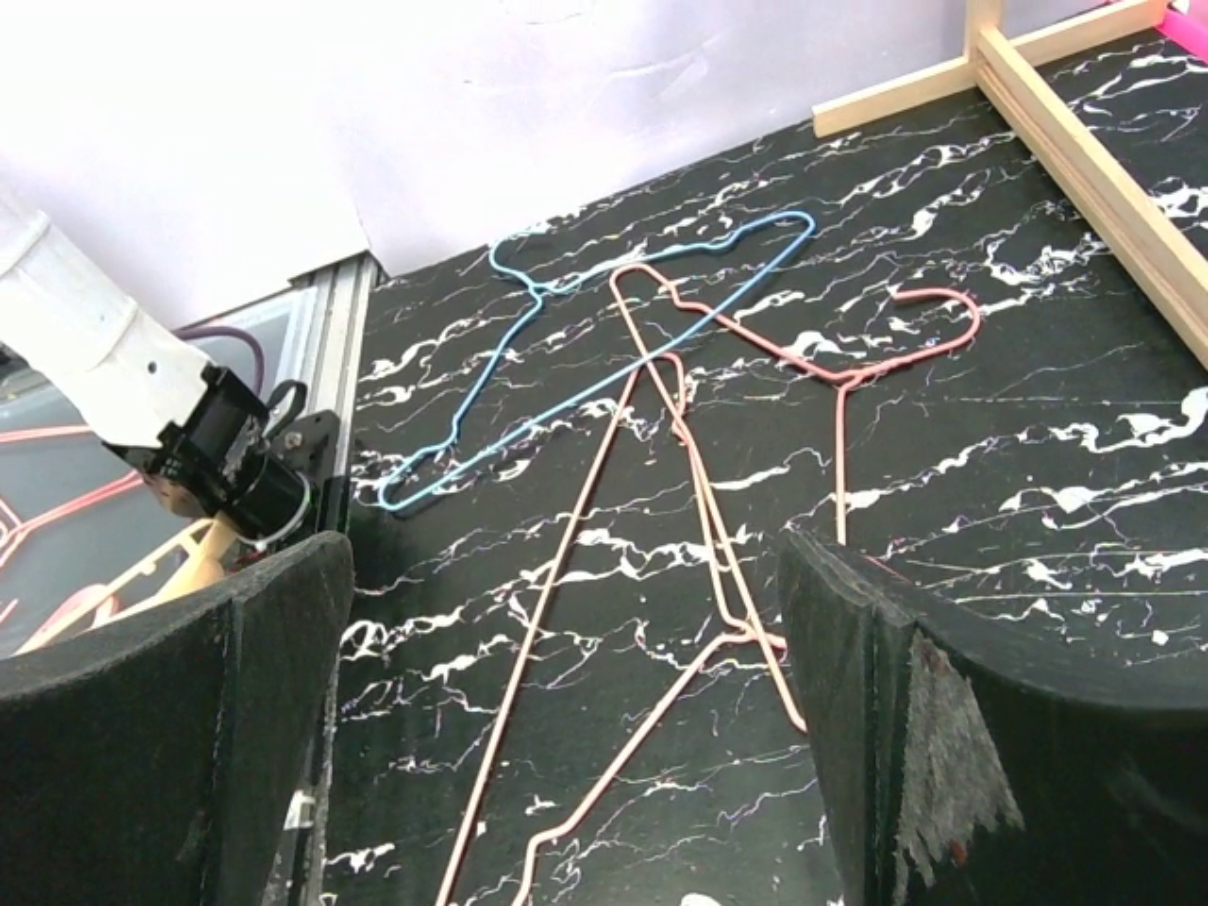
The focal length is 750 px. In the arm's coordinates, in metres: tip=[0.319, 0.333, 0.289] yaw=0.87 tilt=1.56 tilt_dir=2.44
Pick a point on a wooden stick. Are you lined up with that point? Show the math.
Wooden stick: at (1163, 263)
Spot straight below the gripper: (755, 832)
Gap right in the image ≈ 0.279 m
Gap up in the image ≈ 0.263 m
Image right, in the arm's axes = (cos(yaw), sin(yaw)) = (cos(0.87), sin(0.87)) = (0.645, 0.764)
Image up, in the arm's axes = (-sin(yaw), cos(yaw)) = (-0.764, 0.645)
Move = gap right × image right + gap up × image up = 0.279 × (0.645, 0.764) + 0.263 × (-0.764, 0.645) = (-0.021, 0.383) m
New position = tip + move = (0.319, 0.333) + (-0.021, 0.383) = (0.298, 0.716) m
Distance to move = √((-0.021)² + 0.383²) = 0.384 m
Lined up (within 0.02 m)? 0.384 ≥ 0.02, so no
